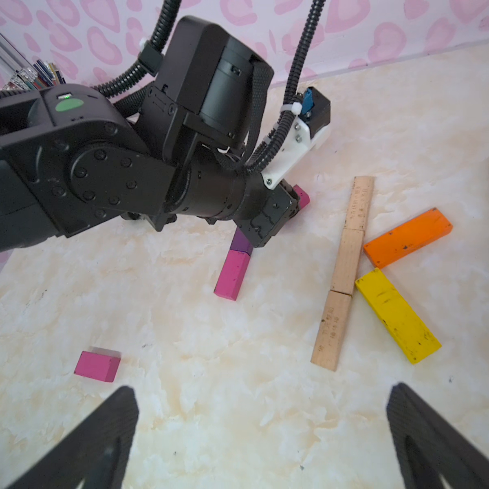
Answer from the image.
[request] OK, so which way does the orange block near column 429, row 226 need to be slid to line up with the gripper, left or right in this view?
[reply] left
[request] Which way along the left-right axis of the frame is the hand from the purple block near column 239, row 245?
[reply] right
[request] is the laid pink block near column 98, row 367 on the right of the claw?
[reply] no
